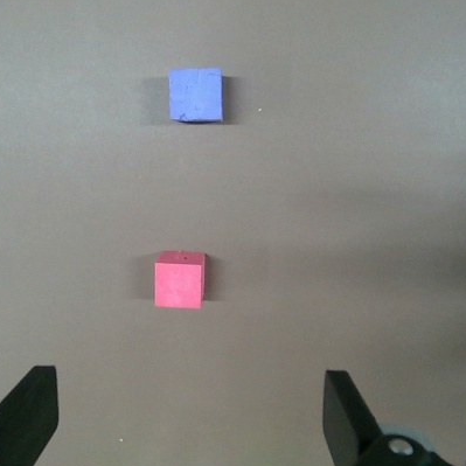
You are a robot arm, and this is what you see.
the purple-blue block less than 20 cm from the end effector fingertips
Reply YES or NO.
NO

